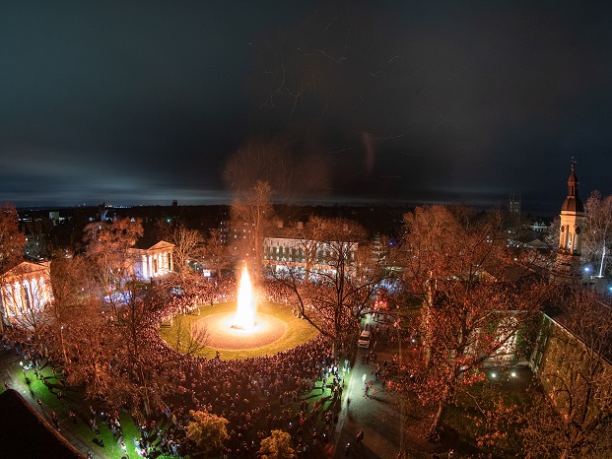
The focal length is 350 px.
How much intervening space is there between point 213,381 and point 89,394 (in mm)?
6283

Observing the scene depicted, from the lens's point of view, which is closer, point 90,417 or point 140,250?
point 90,417

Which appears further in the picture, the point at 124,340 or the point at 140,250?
the point at 140,250

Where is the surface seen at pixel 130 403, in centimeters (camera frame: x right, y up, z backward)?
(-911, -905, -1825)

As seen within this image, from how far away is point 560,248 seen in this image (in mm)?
28344

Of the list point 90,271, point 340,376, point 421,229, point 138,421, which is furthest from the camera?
point 421,229

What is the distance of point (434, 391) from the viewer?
1602cm

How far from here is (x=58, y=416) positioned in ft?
57.6

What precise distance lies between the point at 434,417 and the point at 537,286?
31.1ft

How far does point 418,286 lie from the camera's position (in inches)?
733

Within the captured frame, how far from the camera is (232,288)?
38874mm

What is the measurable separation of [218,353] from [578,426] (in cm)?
1849

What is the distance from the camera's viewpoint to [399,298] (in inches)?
1147

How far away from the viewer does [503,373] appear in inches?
895

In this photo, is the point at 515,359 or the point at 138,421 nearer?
the point at 138,421

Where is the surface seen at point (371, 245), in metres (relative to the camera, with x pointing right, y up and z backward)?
(8.36, -2.12, -45.70)

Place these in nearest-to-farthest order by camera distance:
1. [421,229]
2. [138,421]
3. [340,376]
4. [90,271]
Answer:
[138,421]
[340,376]
[90,271]
[421,229]

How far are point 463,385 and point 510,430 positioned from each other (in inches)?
103

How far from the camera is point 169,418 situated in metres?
16.9

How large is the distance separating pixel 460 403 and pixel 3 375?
87.9ft

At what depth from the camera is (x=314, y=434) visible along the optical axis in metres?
15.7

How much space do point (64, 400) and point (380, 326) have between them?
916 inches

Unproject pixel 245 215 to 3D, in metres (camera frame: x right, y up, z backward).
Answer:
(-7.51, 1.75, -44.08)
